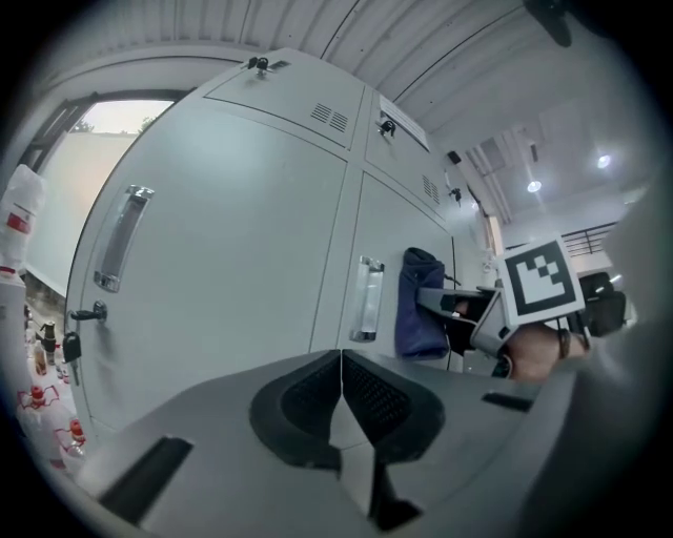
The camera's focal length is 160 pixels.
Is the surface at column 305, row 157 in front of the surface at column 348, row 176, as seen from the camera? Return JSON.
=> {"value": true}
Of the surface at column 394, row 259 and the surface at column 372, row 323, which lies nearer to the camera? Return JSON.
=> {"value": "surface at column 372, row 323"}
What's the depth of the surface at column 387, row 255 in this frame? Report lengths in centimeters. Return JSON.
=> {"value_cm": 22.7}
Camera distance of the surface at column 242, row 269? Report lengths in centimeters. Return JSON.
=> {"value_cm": 13.6}
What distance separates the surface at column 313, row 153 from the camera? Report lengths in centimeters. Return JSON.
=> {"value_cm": 19.3}
